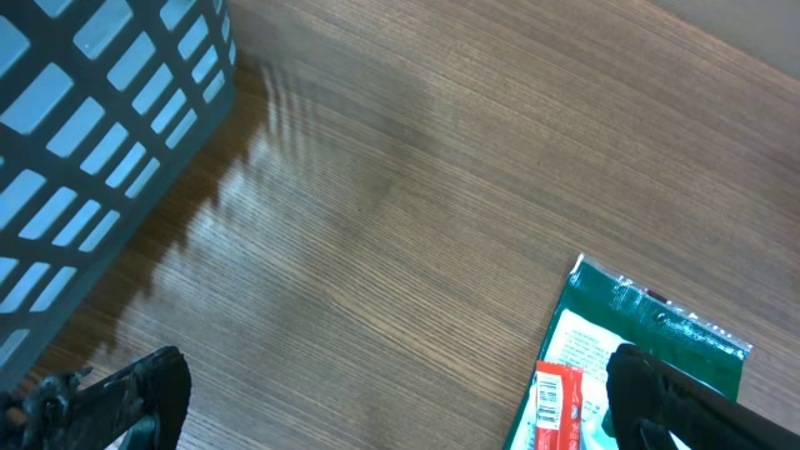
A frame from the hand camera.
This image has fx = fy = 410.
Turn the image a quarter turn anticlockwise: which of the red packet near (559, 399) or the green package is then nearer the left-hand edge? the green package
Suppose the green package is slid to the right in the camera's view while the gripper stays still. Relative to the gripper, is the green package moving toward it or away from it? away from it
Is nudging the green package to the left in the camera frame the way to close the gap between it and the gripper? yes
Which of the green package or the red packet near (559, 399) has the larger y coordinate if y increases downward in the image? the red packet
